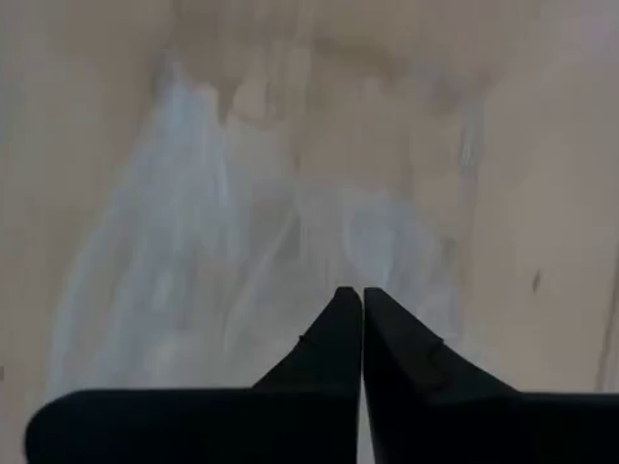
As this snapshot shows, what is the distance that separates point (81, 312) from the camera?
173mm

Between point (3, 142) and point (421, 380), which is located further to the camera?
point (3, 142)

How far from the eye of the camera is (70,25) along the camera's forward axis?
17.0 cm

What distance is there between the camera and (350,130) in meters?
0.187

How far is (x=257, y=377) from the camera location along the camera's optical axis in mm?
184

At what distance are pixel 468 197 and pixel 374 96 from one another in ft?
0.213

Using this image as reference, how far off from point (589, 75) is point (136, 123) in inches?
8.49

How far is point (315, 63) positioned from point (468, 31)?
2.97 inches

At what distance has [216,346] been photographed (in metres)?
0.181

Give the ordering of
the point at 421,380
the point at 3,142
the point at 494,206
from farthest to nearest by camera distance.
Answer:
1. the point at 494,206
2. the point at 3,142
3. the point at 421,380

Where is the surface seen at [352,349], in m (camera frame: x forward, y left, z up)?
(0.070, -0.007, -0.020)

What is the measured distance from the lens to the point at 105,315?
175 mm

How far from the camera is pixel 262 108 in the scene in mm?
182

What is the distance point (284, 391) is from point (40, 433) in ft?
0.070

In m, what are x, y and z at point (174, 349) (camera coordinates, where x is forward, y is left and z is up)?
(0.179, 0.058, -0.051)

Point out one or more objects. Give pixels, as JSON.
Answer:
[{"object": "crumpled clear film", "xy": [275, 232]}]

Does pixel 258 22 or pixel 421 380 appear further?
pixel 258 22

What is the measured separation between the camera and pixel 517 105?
19.8cm
